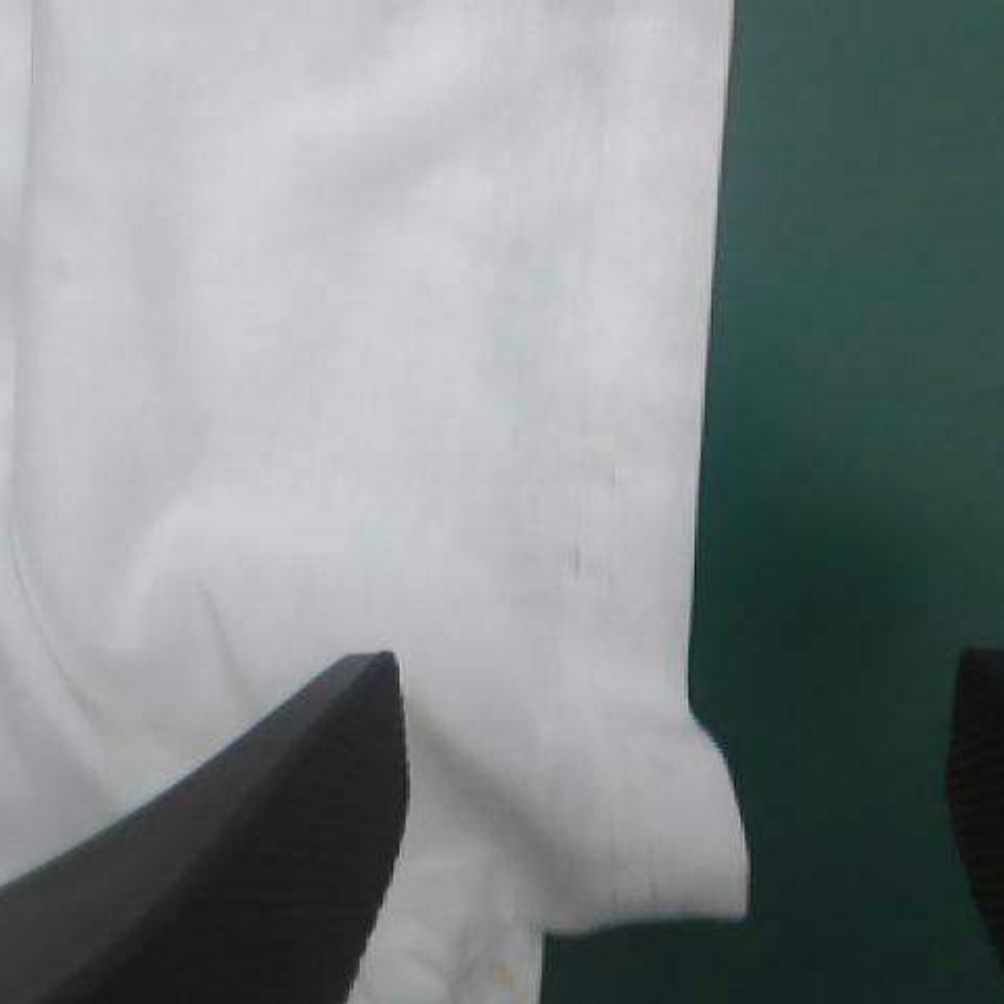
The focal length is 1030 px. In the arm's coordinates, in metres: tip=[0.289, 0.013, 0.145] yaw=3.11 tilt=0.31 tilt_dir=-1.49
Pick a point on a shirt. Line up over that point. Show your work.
Shirt: at (367, 419)
Going straight down, the gripper lands at: (678, 609)
Offset right in the image ~ -0.057 m
Offset up in the image ~ 0.034 m
Image right, in the arm's axes = (cos(yaw), sin(yaw)) = (cos(3.11), sin(3.11)) = (-1.000, 0.032)
Image up, in the arm's axes = (-sin(yaw), cos(yaw)) = (-0.032, -1.000)
Move = offset right * image right + offset up * image up = -0.057 * (-1.000, 0.032) + 0.034 * (-0.032, -1.000) = (0.056, -0.036) m
Goal = tip + move = (0.289, 0.013) + (0.056, -0.036) = (0.345, -0.023) m
Length of the move = sqrt(0.056**2 + (-0.036)**2) = 0.067 m
Lined up already (within 0.02 m)? 0.067 >= 0.02, so no
